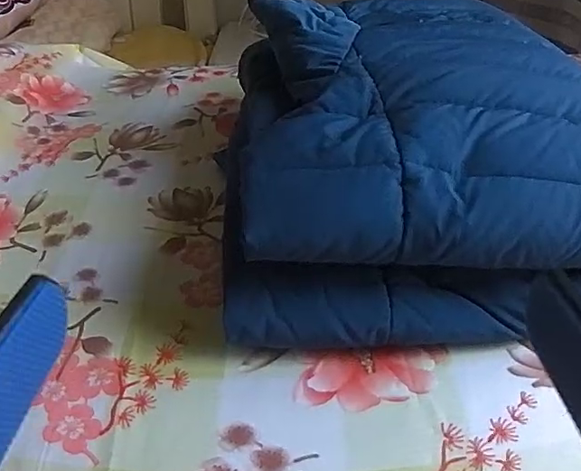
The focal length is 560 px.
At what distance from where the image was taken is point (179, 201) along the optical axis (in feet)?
1.307

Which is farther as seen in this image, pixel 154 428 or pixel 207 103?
pixel 207 103

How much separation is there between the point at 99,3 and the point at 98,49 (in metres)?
0.172

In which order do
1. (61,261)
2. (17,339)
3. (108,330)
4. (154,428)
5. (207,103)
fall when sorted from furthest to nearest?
1. (207,103)
2. (61,261)
3. (108,330)
4. (154,428)
5. (17,339)

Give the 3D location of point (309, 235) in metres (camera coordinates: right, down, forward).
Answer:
(0.008, 0.000, 0.236)

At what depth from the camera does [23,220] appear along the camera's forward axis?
14.91 inches

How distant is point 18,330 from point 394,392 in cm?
20.2

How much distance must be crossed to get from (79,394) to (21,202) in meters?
0.200

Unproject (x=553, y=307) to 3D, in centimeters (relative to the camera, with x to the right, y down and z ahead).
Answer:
(5.2, 1.6, 10.3)

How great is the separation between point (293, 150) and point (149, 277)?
136 mm

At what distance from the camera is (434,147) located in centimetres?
24.4

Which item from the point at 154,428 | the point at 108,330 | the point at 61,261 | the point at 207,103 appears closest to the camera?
the point at 154,428

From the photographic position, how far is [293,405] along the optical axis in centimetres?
25.9

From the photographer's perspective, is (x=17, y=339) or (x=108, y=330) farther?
(x=108, y=330)

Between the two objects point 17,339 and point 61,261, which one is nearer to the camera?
point 17,339

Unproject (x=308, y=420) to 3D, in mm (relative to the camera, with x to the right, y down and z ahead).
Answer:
(8, 87, 252)

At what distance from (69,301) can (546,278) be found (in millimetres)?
278

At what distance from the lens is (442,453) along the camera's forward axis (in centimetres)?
23.3

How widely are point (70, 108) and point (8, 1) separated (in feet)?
2.037

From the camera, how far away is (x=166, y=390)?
0.267m

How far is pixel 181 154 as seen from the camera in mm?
452

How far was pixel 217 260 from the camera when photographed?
0.346 metres

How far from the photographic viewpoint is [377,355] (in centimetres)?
28.1
